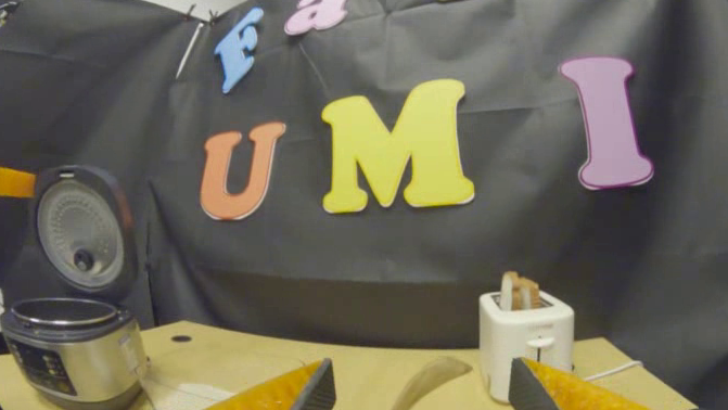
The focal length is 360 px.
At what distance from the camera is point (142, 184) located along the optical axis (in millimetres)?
1124

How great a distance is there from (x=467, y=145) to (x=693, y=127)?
48.2cm

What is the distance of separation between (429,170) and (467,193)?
9.6 centimetres

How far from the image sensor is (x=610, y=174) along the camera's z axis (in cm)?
52.8

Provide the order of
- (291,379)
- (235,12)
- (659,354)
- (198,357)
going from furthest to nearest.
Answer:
(235,12) → (198,357) → (659,354) → (291,379)

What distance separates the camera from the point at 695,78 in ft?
1.452

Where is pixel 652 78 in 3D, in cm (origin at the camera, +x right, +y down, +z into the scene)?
(55.3, -30.8, 49.3)

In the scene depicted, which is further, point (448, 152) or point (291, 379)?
point (448, 152)

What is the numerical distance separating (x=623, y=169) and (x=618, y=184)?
0.034 m

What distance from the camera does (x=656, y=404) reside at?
0.945 feet

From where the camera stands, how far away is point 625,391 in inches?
14.07

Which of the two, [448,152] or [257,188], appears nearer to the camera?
[448,152]

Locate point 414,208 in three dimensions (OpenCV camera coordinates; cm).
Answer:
(10.3, 0.7, 71.5)

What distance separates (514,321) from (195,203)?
98.1 centimetres

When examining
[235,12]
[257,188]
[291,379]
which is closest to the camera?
[291,379]

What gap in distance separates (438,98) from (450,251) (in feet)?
1.200

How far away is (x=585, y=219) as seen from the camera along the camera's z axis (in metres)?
0.561

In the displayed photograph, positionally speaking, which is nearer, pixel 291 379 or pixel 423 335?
pixel 291 379

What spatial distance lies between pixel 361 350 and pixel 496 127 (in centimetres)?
60.6

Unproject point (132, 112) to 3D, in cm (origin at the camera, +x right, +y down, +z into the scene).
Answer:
(-90.7, -42.0, 111.7)

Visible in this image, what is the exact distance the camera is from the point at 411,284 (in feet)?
2.287

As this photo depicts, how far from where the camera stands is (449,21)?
0.746 m

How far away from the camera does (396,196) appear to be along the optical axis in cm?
73.8
